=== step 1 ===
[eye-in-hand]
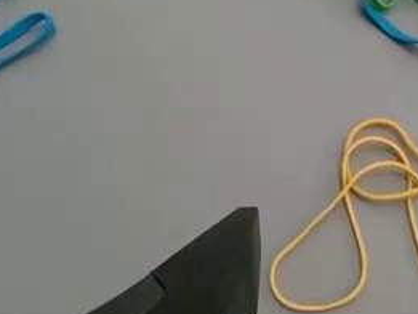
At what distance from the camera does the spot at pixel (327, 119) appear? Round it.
Depth: 23 centimetres.
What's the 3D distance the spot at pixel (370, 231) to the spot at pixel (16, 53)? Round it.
Around 19 centimetres, point to point.
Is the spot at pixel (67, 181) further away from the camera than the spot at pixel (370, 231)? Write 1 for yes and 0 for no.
1
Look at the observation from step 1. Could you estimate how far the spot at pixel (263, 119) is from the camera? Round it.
Its depth is about 24 centimetres.
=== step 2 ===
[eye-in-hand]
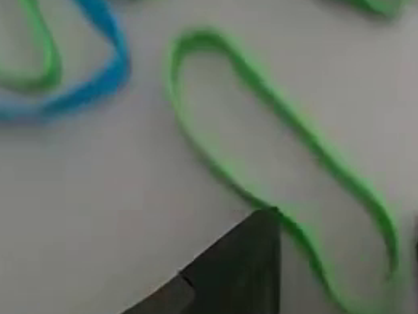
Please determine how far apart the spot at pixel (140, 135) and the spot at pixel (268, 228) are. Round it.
Somewhere around 4 centimetres.
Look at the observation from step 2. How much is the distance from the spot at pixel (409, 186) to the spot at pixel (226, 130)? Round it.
Roughly 4 centimetres.
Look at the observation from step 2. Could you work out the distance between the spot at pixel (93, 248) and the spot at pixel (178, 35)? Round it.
5 centimetres
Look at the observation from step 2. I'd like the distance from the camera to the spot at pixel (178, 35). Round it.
Close to 13 centimetres.
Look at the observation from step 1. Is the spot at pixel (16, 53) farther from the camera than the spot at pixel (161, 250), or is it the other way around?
The spot at pixel (16, 53), it's more distant.
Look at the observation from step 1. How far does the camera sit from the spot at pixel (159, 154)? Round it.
Roughly 24 centimetres.
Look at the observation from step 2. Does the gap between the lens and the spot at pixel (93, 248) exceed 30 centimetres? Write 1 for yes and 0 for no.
0
